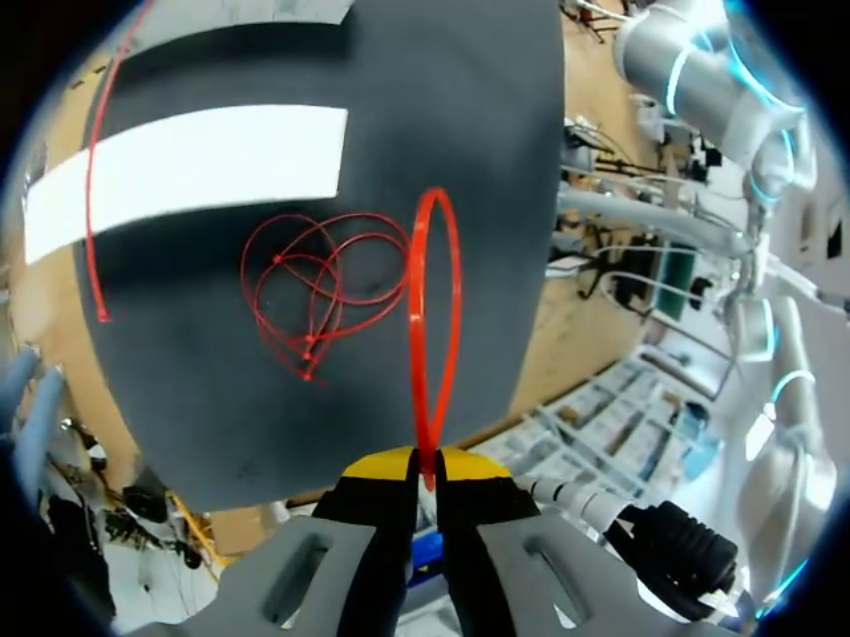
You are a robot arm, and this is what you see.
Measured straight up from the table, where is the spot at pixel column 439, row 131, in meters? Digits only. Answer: 0.000
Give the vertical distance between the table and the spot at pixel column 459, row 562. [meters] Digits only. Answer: 0.277
